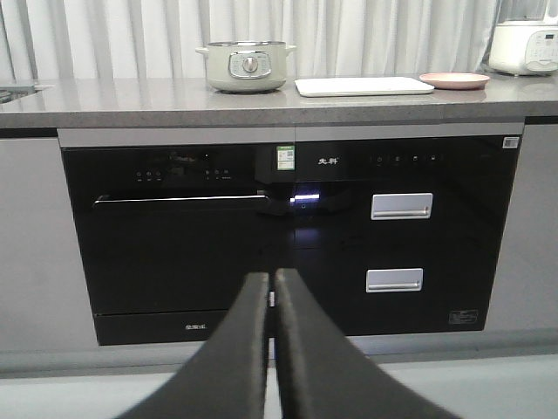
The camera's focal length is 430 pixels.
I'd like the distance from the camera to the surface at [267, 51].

122.4 cm

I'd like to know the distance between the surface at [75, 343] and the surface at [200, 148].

70.7 cm

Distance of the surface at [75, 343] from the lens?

126.6 cm

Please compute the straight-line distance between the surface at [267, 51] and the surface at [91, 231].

68.5 cm

